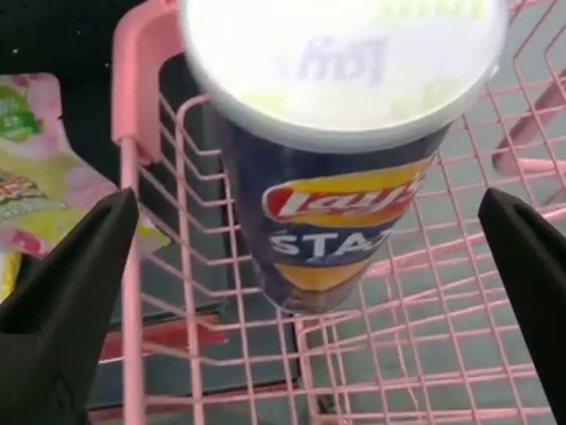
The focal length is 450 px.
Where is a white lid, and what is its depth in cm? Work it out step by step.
Position in the image: (344, 60)
Opposite edges: (189, 63), (495, 63)
Size in the image = 495 - 189 = 306 px
Real size ≈ 6.0 cm
Depth = focal length × real size / size in the image = 450 × 6.0 / 306 = 8.8 cm
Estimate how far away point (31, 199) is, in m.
0.320
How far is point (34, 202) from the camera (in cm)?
32.1
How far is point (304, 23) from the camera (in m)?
0.089
